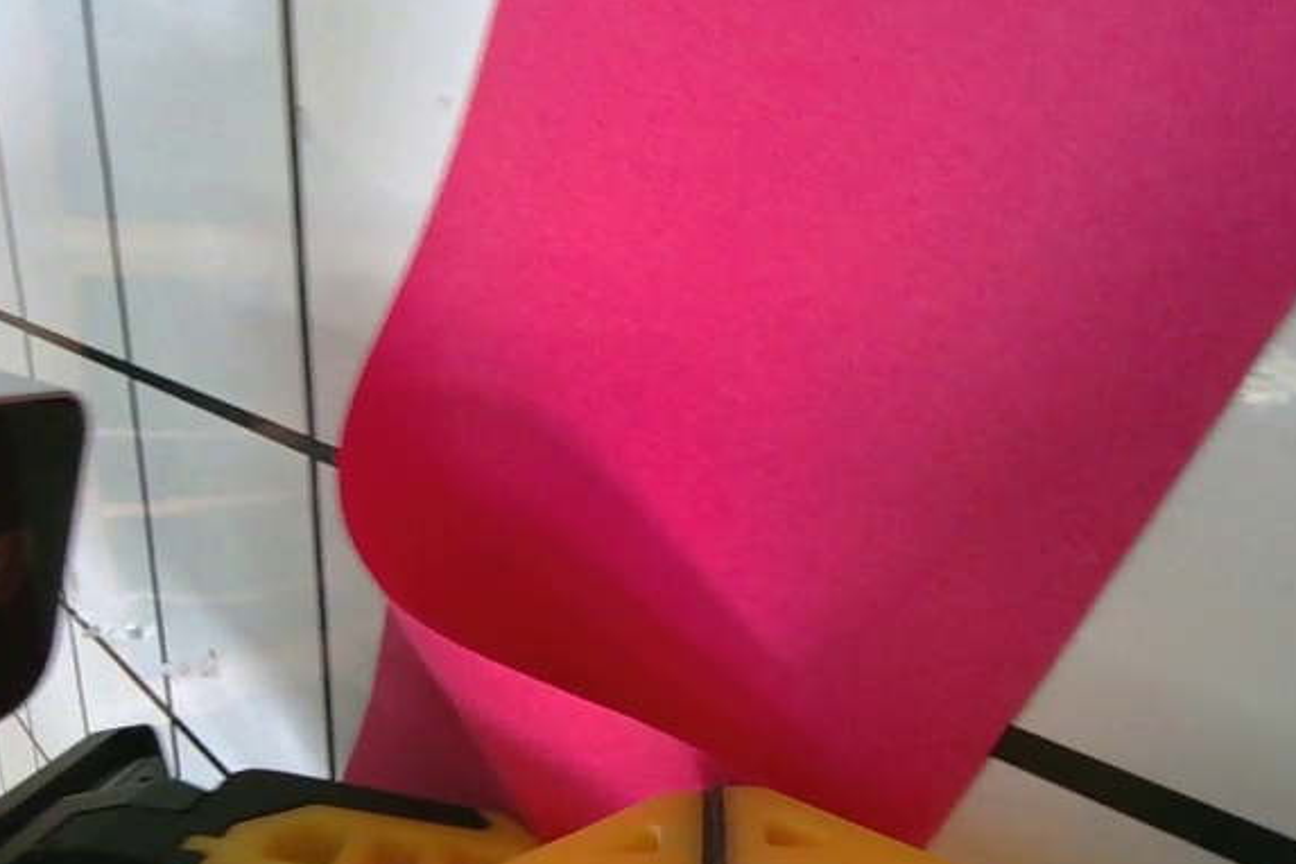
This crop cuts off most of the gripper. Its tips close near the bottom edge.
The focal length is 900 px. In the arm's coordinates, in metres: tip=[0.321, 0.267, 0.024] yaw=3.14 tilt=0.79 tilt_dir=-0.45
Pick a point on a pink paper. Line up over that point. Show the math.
Pink paper: at (840, 290)
Where the gripper would land: (783, 799)
Error right in the image ≈ 0.009 m
Error up in the image ≈ 0.055 m
Image right, in the arm's axes = (cos(yaw), sin(yaw)) = (cos(3.14), sin(3.14)) = (-1.000, 0.002)
Image up, in the arm's axes = (-sin(yaw), cos(yaw)) = (-0.002, -1.000)
Move = error right × image right + error up × image up = 0.009 × (-1.000, 0.002) + 0.055 × (-0.002, -1.000) = (-0.009, -0.055) m
New position = tip + move = (0.321, 0.267) + (-0.009, -0.055) = (0.312, 0.212) m
Distance to move = √((-0.009)² + (-0.055)²) = 0.056 m
Lined up before moving (within 0.02 m)? 0.056 ≥ 0.02, so no
